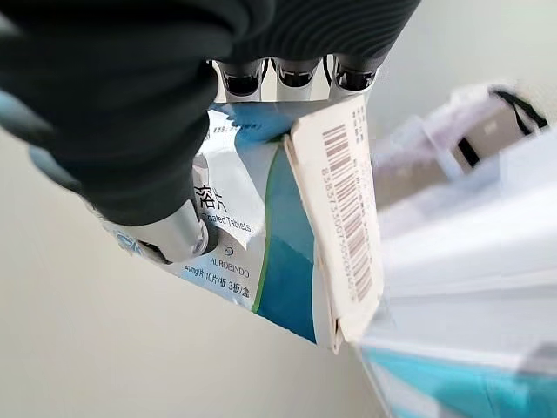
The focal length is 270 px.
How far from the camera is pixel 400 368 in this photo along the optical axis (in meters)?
0.361

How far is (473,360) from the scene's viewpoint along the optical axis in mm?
261

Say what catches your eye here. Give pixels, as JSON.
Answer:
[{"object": "packet", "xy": [262, 253]}, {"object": "barcode label", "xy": [345, 218]}]

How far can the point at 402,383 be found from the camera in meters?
0.364
